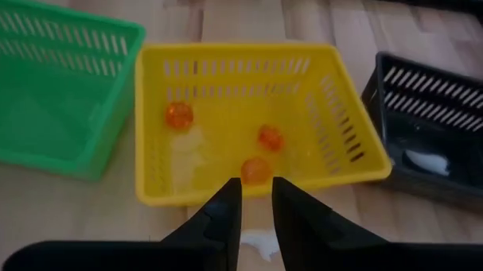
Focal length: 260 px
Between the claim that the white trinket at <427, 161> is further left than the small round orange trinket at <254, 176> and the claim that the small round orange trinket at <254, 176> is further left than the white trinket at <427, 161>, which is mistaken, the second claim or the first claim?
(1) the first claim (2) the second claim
(1)

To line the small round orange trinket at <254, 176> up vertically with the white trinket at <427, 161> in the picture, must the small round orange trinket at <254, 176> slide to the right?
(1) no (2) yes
(2)

